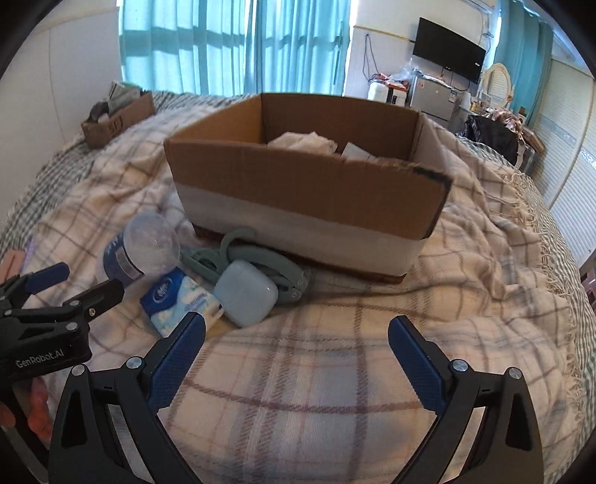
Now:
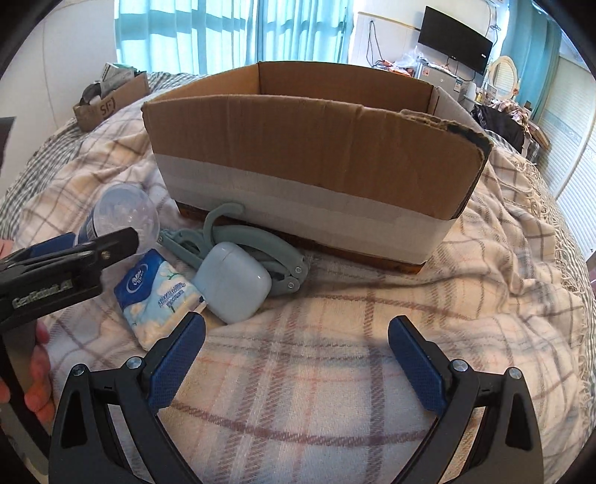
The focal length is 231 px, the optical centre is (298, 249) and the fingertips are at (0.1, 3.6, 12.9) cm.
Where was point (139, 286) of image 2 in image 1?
[164, 297]
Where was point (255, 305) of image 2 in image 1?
[265, 311]
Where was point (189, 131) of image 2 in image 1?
[209, 169]
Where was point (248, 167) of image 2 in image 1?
[258, 200]
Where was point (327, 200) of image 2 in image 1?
[322, 227]
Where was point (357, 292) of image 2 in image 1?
[349, 300]
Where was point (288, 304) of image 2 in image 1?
[292, 310]
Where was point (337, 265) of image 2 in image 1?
[332, 278]
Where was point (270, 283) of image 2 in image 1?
[277, 294]
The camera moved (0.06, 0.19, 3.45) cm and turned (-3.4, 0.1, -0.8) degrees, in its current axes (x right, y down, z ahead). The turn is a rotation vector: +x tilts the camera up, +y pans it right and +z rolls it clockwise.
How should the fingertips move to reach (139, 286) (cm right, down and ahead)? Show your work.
Match in image 1: (164, 297)
Lens distortion: too large to triangulate
Depth by eye ~ 13.1 cm
Right of the camera ~ -11.0 cm
Down from the camera ~ 2.6 cm
From the fingertips = (right, down, depth) - fingertips = (-11.0, 2.6, 13.1) - (0.1, 3.6, 12.9) = (-11.1, -1.0, 0.2) cm
Would the fingertips close on that exact spot? no
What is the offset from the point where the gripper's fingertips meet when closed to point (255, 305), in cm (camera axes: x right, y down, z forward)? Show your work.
Match in image 1: (265, 311)
Lens distortion: small
Corrected for the turn = (265, 311) rotated by (3.4, -0.1, 0.8) degrees = (264, 296)
Parallax in x = 264 - 255 = 9 px, too small to triangulate
Depth by eye ~ 14.0 cm
Right of the camera = (x - centre x) * depth / focal length = (255 - 298) * 14.0 / 231 = -2.6 cm
Down from the camera = (y - centre y) * depth / focal length = (305 - 249) * 14.0 / 231 = 3.4 cm
From the fingertips = (right, down, depth) - fingertips = (-2.6, 3.4, 14.0) - (0.1, 3.6, 12.9) = (-2.7, -0.2, 1.1) cm
Would the fingertips close on that exact spot? maybe
